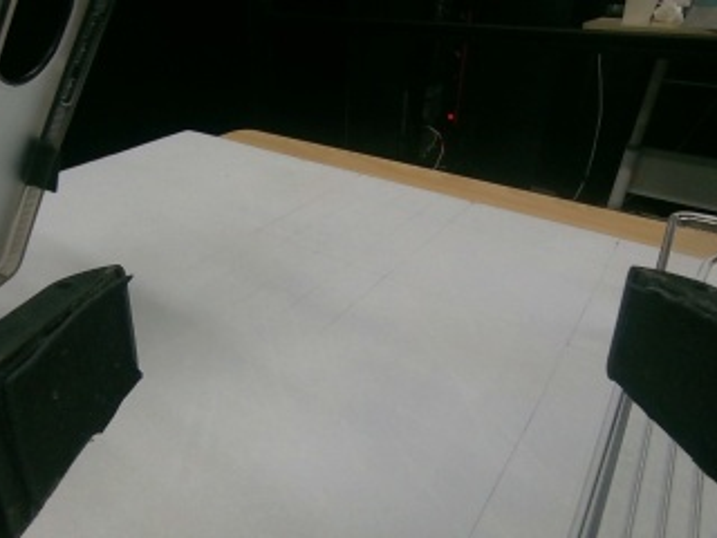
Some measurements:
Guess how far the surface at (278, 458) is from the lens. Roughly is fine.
212 mm
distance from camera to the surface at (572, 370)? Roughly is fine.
264 mm
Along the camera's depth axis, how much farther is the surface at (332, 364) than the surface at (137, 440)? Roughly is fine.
46 mm
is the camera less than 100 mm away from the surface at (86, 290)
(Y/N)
Y
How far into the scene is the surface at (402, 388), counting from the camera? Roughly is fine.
250 mm
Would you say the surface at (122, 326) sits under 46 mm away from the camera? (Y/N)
N
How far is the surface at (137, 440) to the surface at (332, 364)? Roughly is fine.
102 mm
